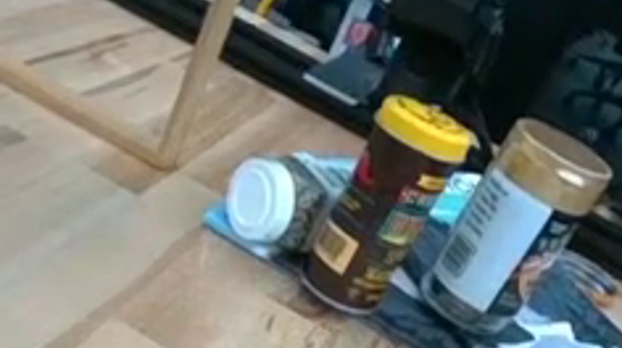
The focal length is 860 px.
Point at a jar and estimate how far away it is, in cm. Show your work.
Pixel: (417, 141)
Edges: (335, 303), (434, 108)
Apparent span = √((434 - 335)² + (303 - 108)²) = 219 px
Actual span ≈ 11.2 cm
Depth = focal length · actual span / apparent span = 860 · 11.2 / 219 = 44.0 cm
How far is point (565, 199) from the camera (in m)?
0.434
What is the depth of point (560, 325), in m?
0.535
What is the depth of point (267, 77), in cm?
71.9
